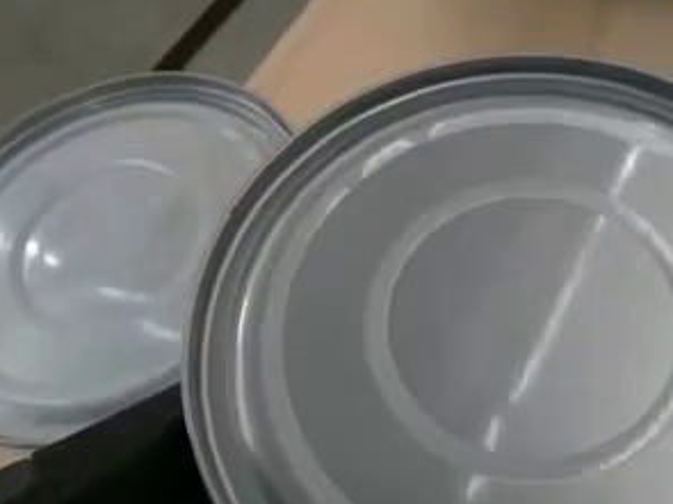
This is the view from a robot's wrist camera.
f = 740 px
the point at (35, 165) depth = 16.9 centimetres
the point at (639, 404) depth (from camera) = 7.8 centimetres
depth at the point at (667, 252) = 8.4 centimetres
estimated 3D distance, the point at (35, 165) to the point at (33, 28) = 206.6 centimetres
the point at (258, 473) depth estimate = 8.3 centimetres
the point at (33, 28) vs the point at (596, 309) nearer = The point at (596, 309)
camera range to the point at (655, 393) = 7.8 centimetres
